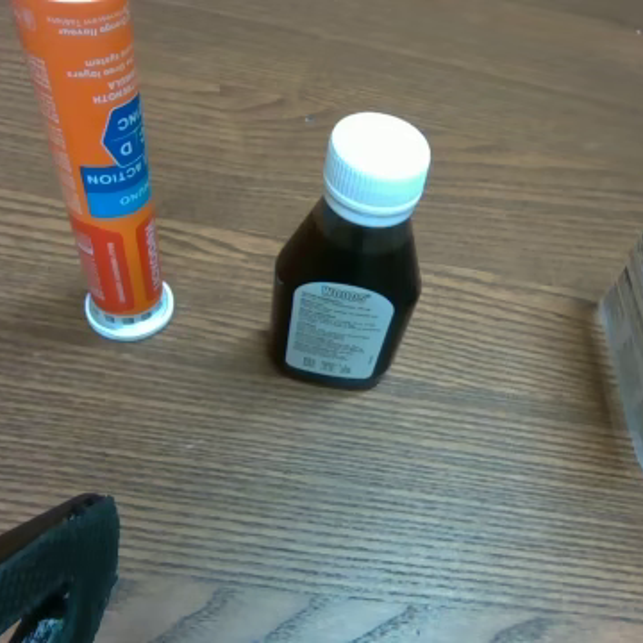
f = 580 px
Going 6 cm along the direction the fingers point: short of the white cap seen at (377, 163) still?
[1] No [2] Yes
[2] Yes
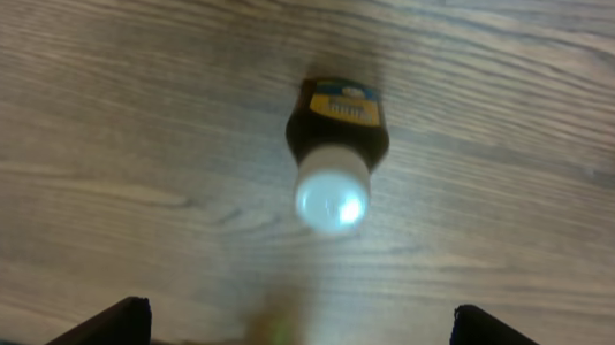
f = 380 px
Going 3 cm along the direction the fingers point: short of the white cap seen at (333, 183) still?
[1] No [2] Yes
[2] Yes
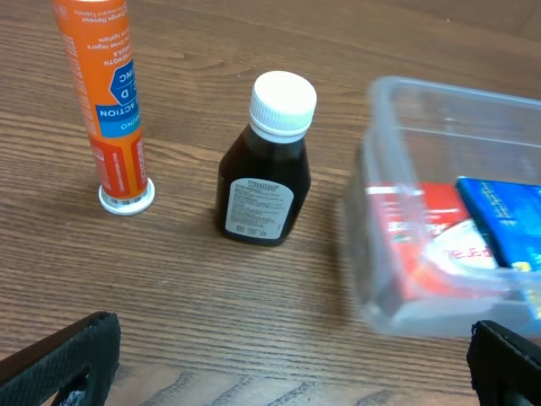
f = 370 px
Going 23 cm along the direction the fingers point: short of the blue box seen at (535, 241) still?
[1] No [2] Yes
[1] No
